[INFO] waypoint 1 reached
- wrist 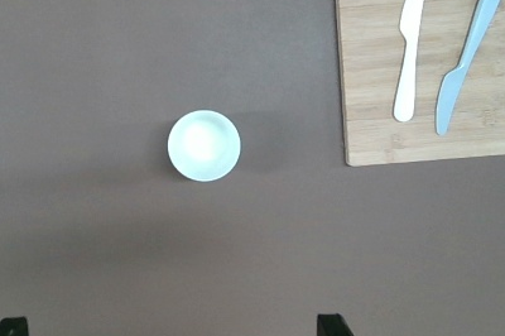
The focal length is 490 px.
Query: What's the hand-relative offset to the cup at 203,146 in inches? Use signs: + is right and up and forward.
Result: (+0.5, +0.4, +16.2)
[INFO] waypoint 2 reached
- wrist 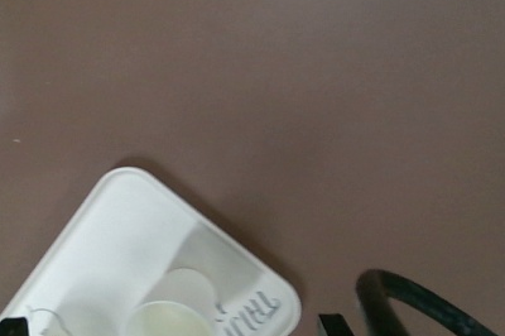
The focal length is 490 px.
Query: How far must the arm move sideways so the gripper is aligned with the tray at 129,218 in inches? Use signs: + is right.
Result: -2.2
